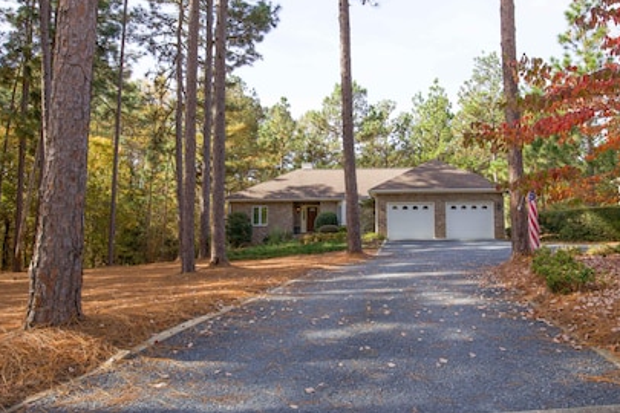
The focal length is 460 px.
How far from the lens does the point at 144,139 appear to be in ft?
96.0

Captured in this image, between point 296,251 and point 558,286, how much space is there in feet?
40.8

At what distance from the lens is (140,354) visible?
389cm

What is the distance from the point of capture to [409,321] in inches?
183

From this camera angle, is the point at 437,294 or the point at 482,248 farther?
the point at 482,248

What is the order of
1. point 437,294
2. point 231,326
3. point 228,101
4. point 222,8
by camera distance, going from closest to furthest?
1. point 231,326
2. point 437,294
3. point 222,8
4. point 228,101

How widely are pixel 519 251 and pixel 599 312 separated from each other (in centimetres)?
535

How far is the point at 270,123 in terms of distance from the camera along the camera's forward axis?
124ft

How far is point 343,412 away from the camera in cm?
253

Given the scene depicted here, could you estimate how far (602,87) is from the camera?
13.5ft

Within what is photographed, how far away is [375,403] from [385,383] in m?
0.33

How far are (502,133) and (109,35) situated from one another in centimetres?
1619

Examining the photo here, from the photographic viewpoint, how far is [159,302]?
19.7ft

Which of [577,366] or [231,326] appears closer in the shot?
[577,366]

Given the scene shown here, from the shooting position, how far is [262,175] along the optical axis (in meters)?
35.7

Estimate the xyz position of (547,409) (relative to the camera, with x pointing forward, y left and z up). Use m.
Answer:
(2.33, -1.29, -1.10)

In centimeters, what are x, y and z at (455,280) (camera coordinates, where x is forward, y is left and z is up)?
(752, -249, -127)

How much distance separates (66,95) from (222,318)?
266 centimetres

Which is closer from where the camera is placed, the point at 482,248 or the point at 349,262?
the point at 349,262

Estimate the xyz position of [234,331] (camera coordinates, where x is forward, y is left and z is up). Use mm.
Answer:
(4658, 701, -1220)

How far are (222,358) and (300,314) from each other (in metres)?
1.75

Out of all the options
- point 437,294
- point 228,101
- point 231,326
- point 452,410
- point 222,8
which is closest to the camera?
point 452,410

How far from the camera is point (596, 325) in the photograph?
12.3 ft
